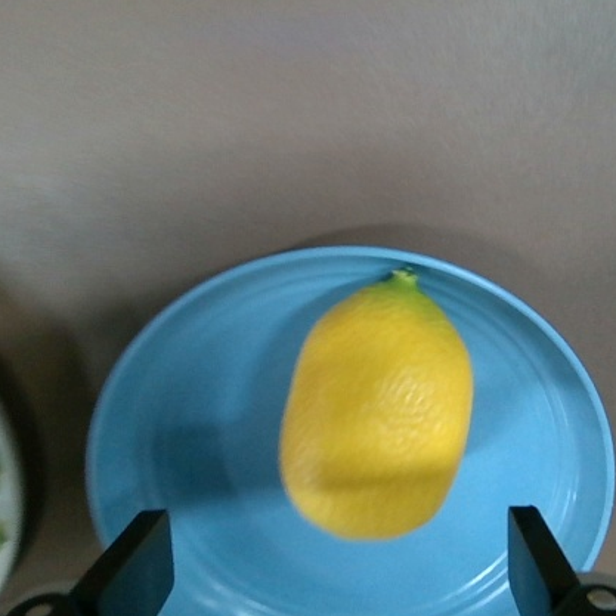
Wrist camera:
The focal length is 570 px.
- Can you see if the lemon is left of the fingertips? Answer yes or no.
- No
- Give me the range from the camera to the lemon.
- 0.165 m
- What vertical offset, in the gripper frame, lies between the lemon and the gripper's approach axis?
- Up: 0.031 m
